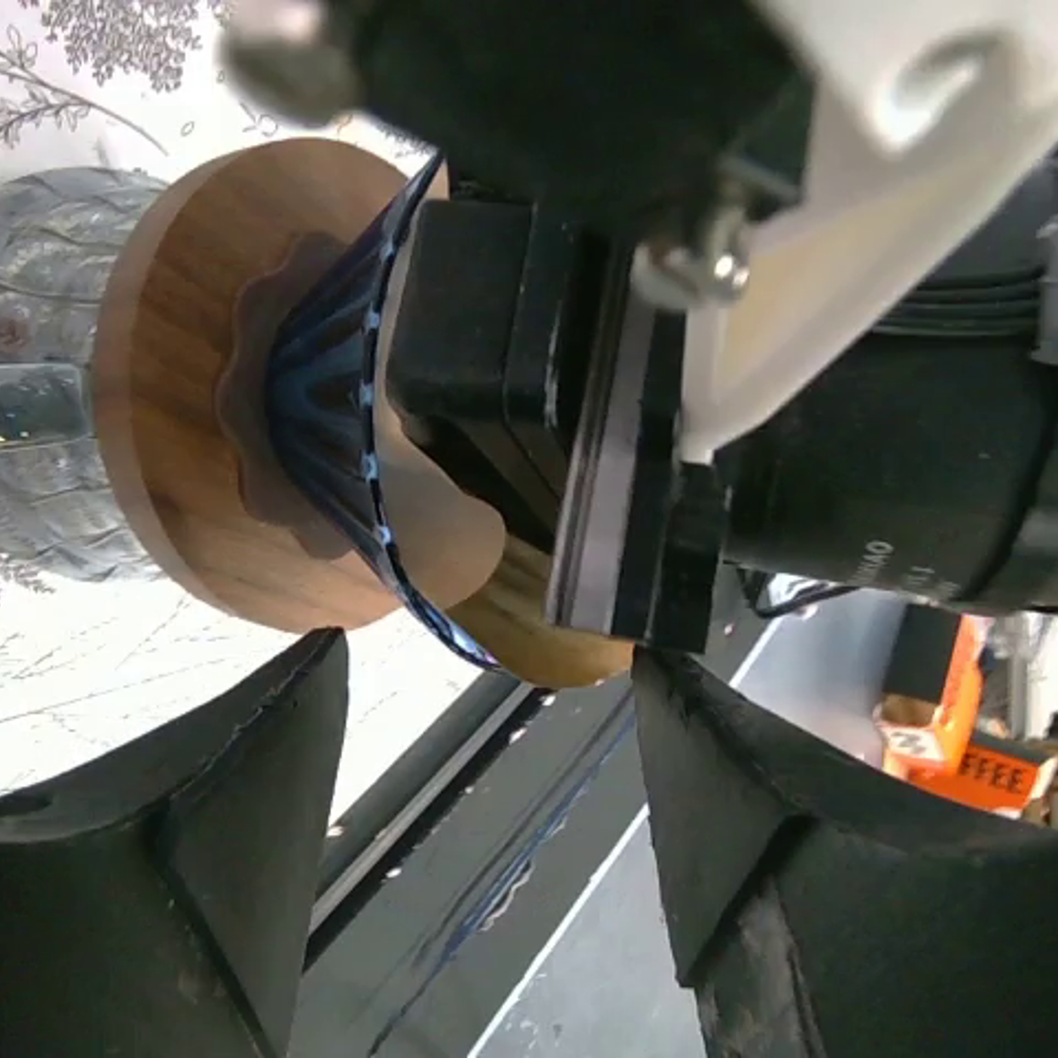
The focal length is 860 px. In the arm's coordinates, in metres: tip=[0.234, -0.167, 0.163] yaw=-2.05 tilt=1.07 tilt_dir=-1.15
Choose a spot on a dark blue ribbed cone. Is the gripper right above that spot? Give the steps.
Dark blue ribbed cone: pixel (320, 375)
Spot straight below the gripper: (327, 612)
Gap right in the picture ~ -0.024 m
Gap up in the picture ~ 0.046 m
Picture right, in the arm's axes = (cos(yaw), sin(yaw)) = (cos(-2.05), sin(-2.05)) = (-0.461, -0.887)
Picture up, in the arm's axes = (-sin(yaw), cos(yaw)) = (0.887, -0.461)
Move = gap right * picture right + gap up * picture up = -0.024 * (-0.461, -0.887) + 0.046 * (0.887, -0.461) = (0.052, 0.000) m
Goal = tip + move = (0.234, -0.167) + (0.052, 0.000) = (0.286, -0.167) m
Distance to move = sqrt(0.052**2 + 0.000**2) = 0.052 m
Lined up (within 0.02 m)? 0.052 >= 0.02, so no
